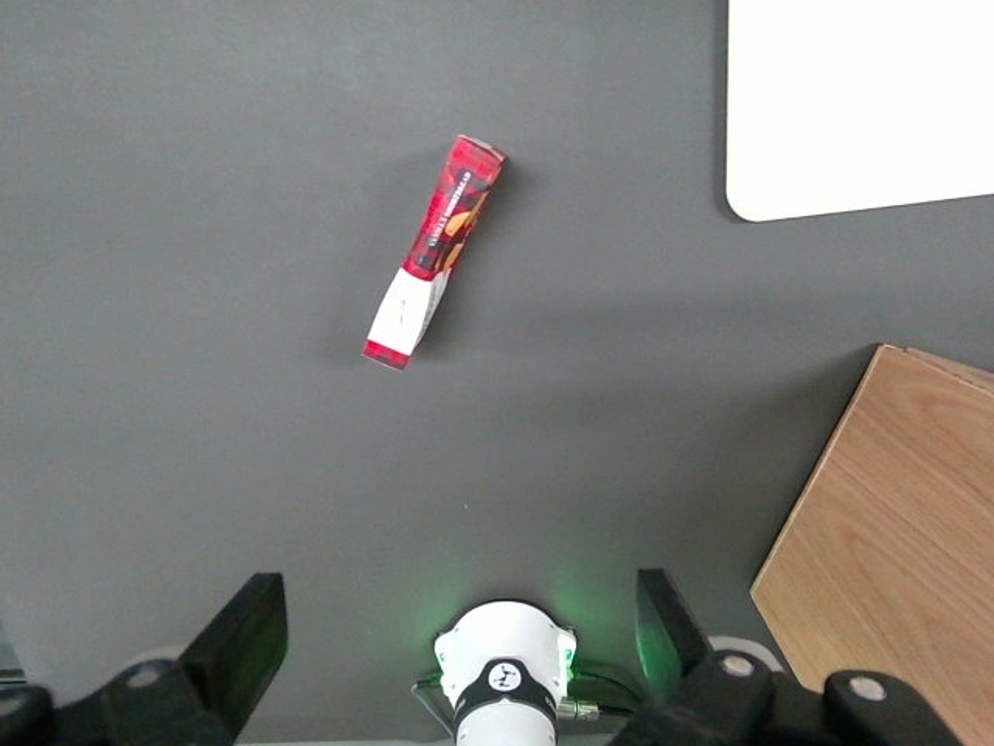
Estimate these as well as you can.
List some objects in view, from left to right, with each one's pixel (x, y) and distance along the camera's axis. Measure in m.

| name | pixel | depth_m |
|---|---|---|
| red and white packet | [472, 167] | 0.491 |
| white rectangular board | [834, 106] | 0.567 |

